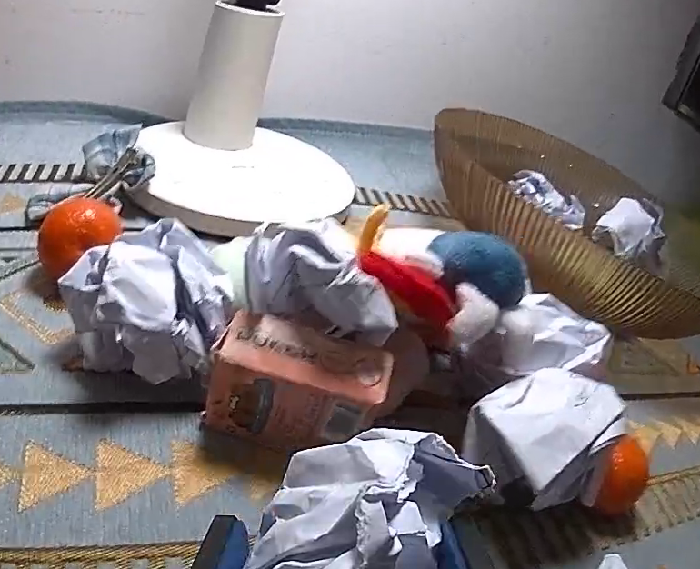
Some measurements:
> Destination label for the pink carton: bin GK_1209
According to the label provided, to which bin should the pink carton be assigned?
Bin GK_1209
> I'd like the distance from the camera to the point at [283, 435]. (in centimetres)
19 cm
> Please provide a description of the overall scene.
Several crumpled white paper balls, two orange fruits, a pink carton and a colorful plush item are scattered on a patterned blue textile. A ribbed golden-brown bowl at the right holds more crumpled paper, and a round white base with an upright post stands at the back. A pale wall is visible behind them.
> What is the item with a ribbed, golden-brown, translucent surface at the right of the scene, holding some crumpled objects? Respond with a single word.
Bowl
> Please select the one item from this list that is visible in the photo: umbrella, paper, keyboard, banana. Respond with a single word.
Paper
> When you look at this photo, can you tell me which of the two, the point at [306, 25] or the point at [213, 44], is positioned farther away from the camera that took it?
the point at [306, 25]
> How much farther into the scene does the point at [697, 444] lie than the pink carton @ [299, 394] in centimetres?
11 cm
